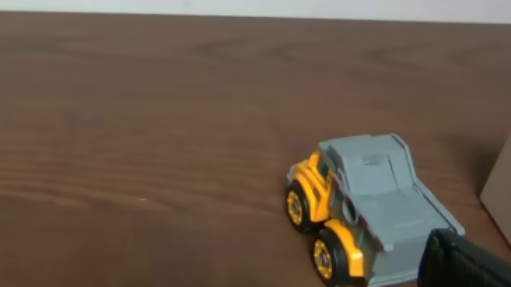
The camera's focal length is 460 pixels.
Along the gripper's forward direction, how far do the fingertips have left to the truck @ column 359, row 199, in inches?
5.0
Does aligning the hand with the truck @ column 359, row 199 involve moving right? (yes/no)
yes
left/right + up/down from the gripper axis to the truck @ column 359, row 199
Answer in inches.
right by 3.5, down by 3.5
